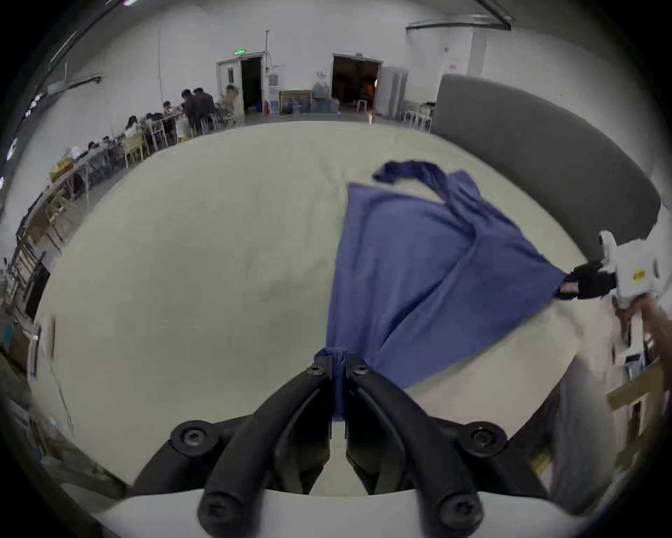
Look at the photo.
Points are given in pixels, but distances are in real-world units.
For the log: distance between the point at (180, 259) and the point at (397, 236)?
Approx. 33.1 cm.

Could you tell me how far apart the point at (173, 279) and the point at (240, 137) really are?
Approx. 81.7 cm.

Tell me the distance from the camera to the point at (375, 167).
Approx. 48.2 cm.

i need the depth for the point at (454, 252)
Approx. 24.6 cm.

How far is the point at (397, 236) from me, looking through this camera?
Approx. 28.1 cm.

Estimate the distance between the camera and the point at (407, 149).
Approx. 66.3 cm.

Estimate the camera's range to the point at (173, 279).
Approx. 21.8 cm.

